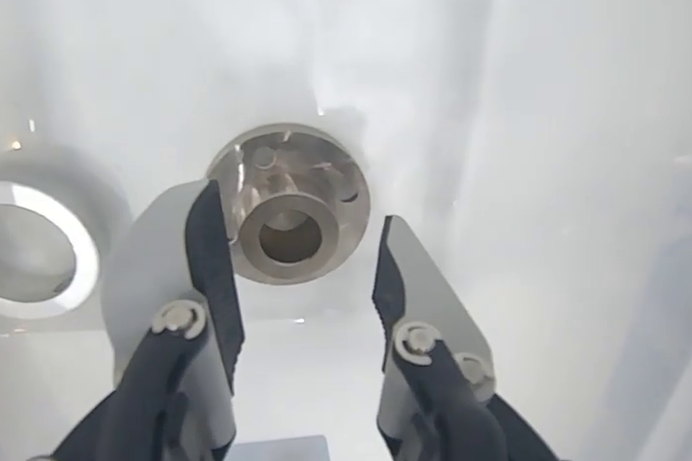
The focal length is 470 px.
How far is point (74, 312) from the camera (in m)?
0.172
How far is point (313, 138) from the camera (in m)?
0.144
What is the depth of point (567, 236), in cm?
18.0
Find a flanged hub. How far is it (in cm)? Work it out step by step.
Location: (289, 202)
Edge pixels: (270, 125), (316, 277)
Size in pixels = √((316 - 270)² + (277 - 125)²) = 159 px
Real size ≈ 4.9 cm
Depth = focal length × real size / size in pixels = 470 × 4.9 / 159 = 14.5 cm
